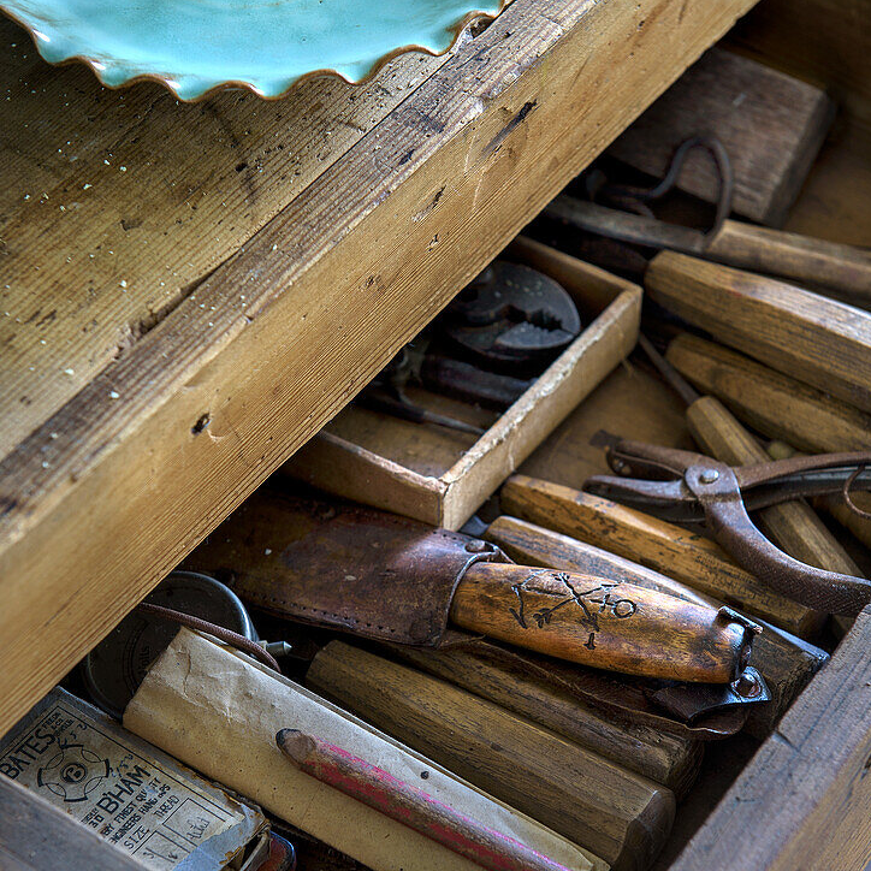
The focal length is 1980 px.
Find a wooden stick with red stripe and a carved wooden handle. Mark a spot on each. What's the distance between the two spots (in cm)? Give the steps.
Wooden stick with red stripe: at (443, 824), depth: about 62.3 cm
Carved wooden handle: at (602, 622), depth: about 65.7 cm
Offset in the image plane: about 8.0 cm
Depth offset = 65.7 - 62.3 = 3.4 cm
Distance = sqrt(offset in the image plane^2 + depth offset^2) = sqrt(8.0^2 + 3.4^2) = 8.7 cm
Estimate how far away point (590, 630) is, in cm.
65.8
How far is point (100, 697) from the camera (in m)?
0.681
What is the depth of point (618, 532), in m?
0.726
